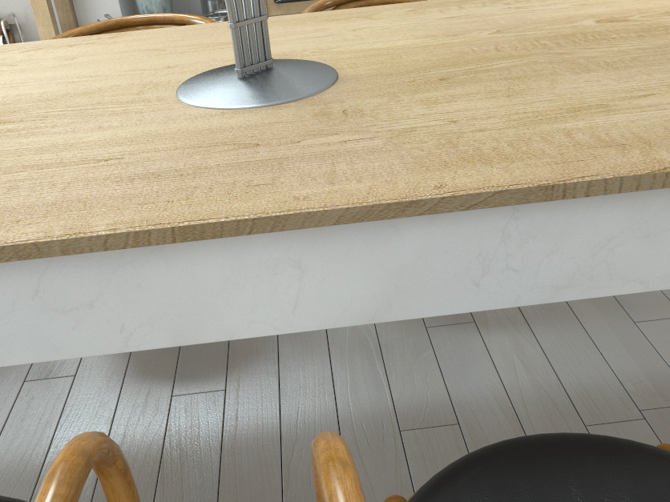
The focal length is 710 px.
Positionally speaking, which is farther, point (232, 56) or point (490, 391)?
point (490, 391)

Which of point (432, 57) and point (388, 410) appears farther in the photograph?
point (388, 410)

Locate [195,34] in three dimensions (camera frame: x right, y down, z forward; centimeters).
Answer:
(-30, -47, 152)

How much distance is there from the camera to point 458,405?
5.30 feet

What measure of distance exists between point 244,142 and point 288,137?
6 centimetres

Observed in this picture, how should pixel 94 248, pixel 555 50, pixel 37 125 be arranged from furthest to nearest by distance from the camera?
pixel 555 50, pixel 37 125, pixel 94 248

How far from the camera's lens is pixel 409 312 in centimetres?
87

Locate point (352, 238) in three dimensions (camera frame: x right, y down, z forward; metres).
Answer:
(0.02, -0.01, 0.81)

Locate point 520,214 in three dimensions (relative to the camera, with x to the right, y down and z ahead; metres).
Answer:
(0.21, -0.04, 0.82)

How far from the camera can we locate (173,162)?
0.88 m

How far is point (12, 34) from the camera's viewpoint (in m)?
4.22

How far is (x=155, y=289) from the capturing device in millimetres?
823

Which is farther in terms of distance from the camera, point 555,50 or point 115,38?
point 115,38

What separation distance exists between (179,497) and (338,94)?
89cm

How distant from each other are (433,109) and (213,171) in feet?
1.07

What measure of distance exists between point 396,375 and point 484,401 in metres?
0.22

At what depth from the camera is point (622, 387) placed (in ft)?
5.32

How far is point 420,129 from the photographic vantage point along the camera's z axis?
92cm

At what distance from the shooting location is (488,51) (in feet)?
3.97

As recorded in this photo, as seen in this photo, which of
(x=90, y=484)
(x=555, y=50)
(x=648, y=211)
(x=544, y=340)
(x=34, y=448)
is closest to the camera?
(x=648, y=211)

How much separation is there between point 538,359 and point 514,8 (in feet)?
2.68

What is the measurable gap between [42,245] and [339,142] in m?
0.37

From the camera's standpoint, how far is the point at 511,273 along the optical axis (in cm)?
85
